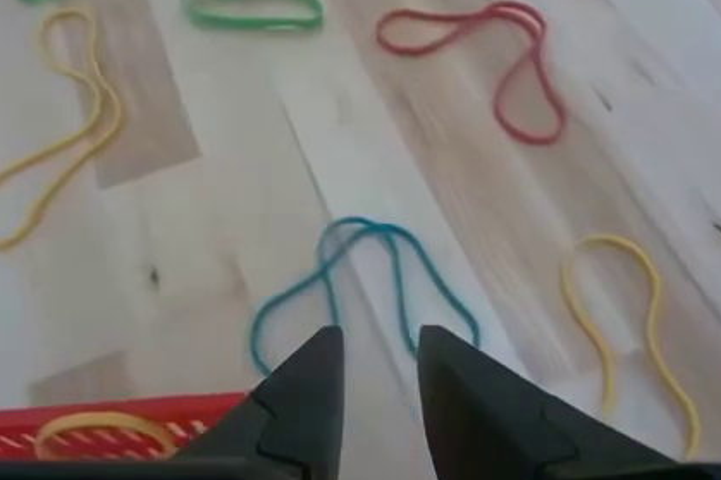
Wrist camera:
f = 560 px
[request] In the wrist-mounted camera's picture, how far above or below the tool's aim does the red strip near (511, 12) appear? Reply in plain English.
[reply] 70 millimeters up in the tool frame.
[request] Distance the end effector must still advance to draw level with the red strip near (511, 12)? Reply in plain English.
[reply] 210 millimeters forward.
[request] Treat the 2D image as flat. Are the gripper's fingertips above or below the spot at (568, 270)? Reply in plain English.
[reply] The gripper's fingertips appear below the spot at (568, 270) in the 2D image.
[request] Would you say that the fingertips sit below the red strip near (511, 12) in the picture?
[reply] Yes.
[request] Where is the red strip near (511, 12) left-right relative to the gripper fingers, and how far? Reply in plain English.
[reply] Around 82 millimeters to the right.
